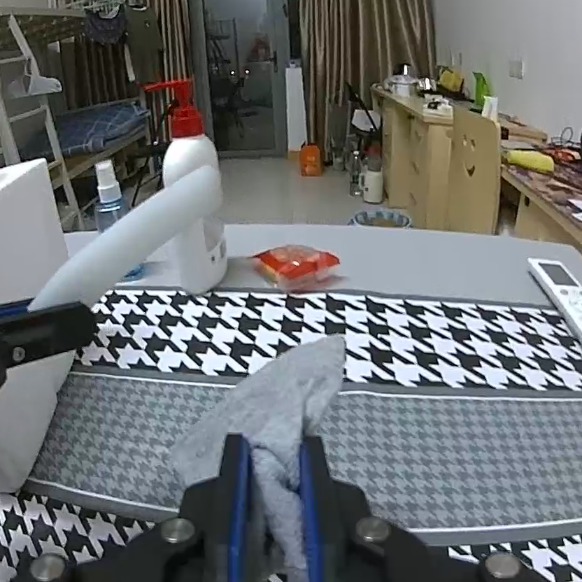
Q: To get the grey cloth seen at (281, 403) over to the red snack packet, would it have to move closer to the camera or farther from the camera?
A: Farther.
Q: Say whether the grey cloth seen at (281, 403) appears up or down from the red snack packet in the image.
A: Down.
